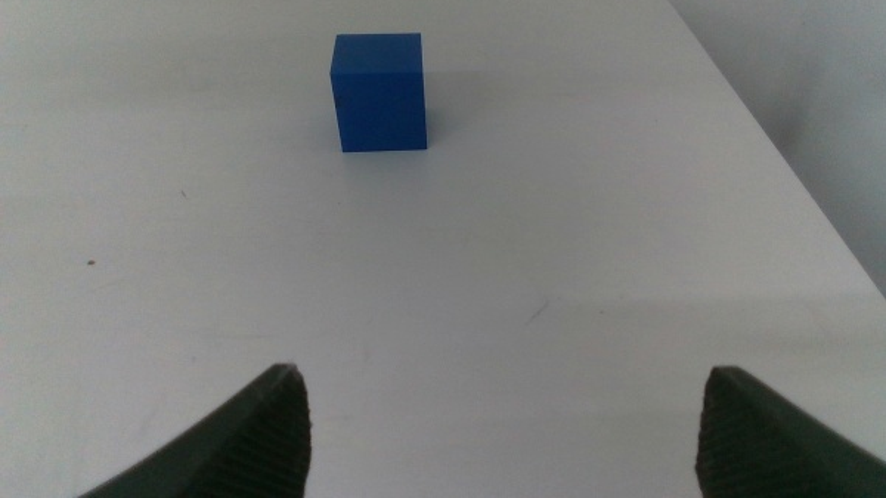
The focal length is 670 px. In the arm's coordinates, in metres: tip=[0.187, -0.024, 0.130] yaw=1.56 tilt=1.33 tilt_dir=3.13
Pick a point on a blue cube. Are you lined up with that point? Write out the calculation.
Blue cube: pixel (381, 92)
Going straight down, the gripper lands: below the picture
Offset right in the picture ≈ -0.057 m
Offset up in the picture ≈ 0.271 m
Picture right, in the arm's axes = (cos(yaw), sin(yaw)) = (cos(1.56), sin(1.56)) = (0.011, 1.000)
Picture up, in the arm's axes = (-sin(yaw), cos(yaw)) = (-1.000, 0.011)
Move = offset right · picture right + offset up · picture up = -0.057 · (0.011, 1.000) + 0.271 · (-1.000, 0.011) = (-0.272, -0.054) m
Target = tip + move = (0.187, -0.024) + (-0.272, -0.054) = (-0.085, -0.078) m
Distance to move = √((-0.272)² + (-0.054)²) = 0.277 m
Lined up (within 0.02 m)? 0.277 ≥ 0.02, so no
